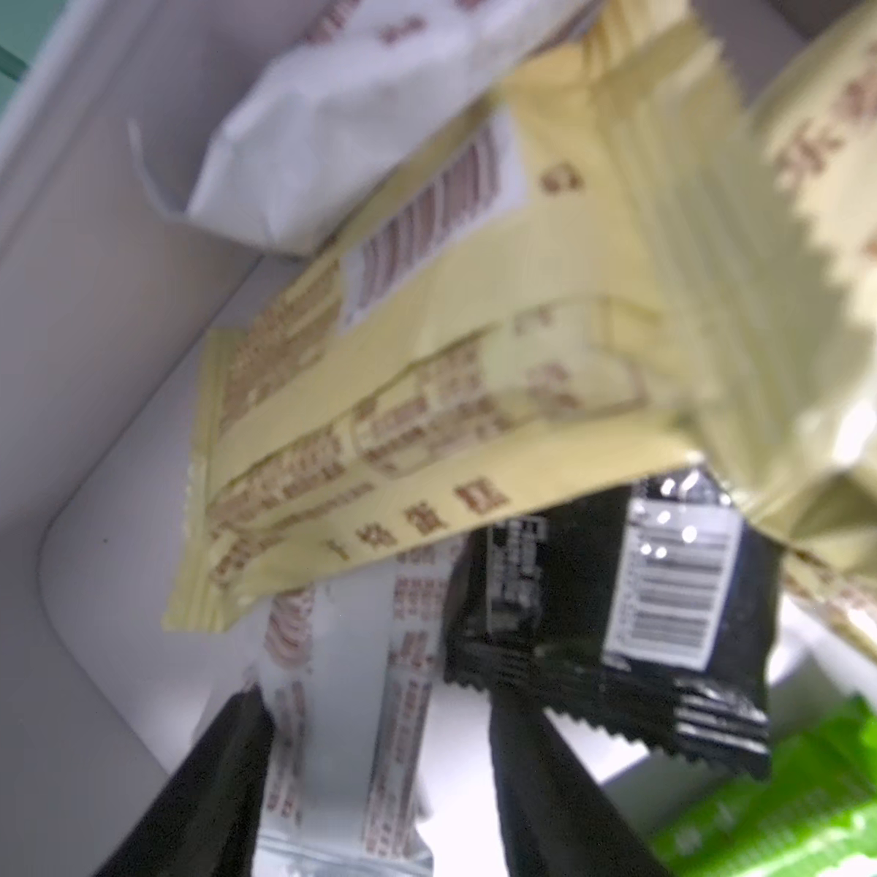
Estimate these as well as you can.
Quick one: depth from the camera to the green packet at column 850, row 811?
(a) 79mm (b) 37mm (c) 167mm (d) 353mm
a

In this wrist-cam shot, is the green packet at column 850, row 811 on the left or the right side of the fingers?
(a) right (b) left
a

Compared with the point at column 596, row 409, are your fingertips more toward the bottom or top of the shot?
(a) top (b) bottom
b

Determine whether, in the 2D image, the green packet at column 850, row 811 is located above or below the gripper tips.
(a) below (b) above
a

